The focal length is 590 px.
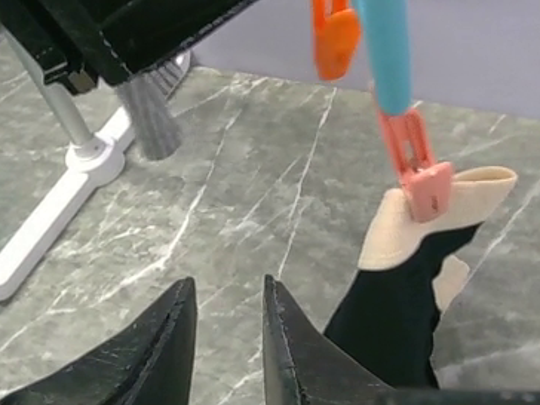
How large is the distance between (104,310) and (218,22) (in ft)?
1.21

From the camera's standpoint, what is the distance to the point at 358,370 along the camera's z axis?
0.299 ft

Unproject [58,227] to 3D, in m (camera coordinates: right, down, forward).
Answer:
(-0.213, 0.026, 0.579)

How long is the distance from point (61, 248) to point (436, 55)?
40.7 centimetres

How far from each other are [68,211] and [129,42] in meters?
0.42

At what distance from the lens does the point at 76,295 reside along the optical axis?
1.736ft

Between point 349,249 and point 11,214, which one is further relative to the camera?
point 11,214

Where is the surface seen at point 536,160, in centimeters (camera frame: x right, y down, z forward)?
(23.5, -3.6, 52.4)

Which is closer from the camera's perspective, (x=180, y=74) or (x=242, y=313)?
(x=242, y=313)

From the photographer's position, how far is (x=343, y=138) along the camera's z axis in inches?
23.14

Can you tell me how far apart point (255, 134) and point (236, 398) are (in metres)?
0.29

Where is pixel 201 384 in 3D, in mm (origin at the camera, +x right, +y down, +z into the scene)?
(-54, 143, 449)

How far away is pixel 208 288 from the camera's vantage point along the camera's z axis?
1.658ft

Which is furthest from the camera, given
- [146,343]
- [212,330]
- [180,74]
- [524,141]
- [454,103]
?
[180,74]

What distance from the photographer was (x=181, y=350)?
131 millimetres

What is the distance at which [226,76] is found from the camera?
0.69 metres

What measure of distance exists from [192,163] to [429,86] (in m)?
0.25

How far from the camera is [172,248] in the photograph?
0.54m

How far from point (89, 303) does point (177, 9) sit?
1.245 feet

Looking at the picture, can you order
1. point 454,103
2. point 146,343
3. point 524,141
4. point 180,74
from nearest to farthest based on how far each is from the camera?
point 146,343, point 524,141, point 454,103, point 180,74

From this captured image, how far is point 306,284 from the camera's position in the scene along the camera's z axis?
489mm

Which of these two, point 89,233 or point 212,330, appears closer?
point 212,330

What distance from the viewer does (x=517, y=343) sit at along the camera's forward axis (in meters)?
0.42
